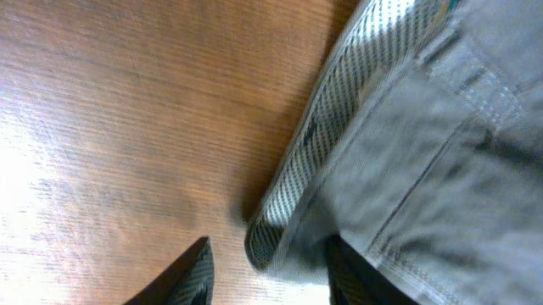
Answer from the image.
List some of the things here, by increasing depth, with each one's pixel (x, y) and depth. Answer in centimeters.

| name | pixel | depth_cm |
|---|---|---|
| gray fabric garment | [379, 32] | 7.9 |
| gray fabric garment | [435, 180] | 10.2 |

